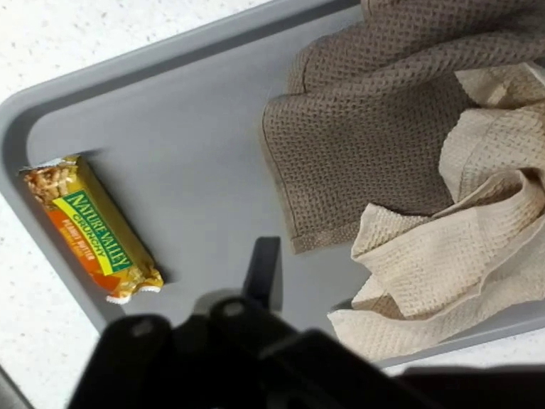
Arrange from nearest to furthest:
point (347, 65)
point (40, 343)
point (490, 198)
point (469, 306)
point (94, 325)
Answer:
point (347, 65), point (490, 198), point (469, 306), point (94, 325), point (40, 343)

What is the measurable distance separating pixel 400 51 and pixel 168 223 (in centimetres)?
21.6

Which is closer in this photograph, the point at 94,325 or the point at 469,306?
the point at 469,306

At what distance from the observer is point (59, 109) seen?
1.196ft

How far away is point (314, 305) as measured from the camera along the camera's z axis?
0.427m

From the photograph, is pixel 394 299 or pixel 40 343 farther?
pixel 40 343

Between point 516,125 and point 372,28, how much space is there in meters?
0.099

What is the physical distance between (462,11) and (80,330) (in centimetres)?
38.9

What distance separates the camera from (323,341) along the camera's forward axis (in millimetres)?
95

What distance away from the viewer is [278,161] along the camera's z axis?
34.9 cm

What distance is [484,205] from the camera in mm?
316

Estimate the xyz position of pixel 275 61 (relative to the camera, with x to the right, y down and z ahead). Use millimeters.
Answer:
(2, -93, 337)

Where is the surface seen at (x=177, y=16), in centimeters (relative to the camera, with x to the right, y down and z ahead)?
(-5.9, -11.8, 33.1)

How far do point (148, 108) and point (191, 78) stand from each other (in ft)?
0.121

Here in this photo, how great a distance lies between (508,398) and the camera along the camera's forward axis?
0.084m

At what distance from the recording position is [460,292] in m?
0.333

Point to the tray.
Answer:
(198, 145)

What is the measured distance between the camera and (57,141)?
0.375 meters
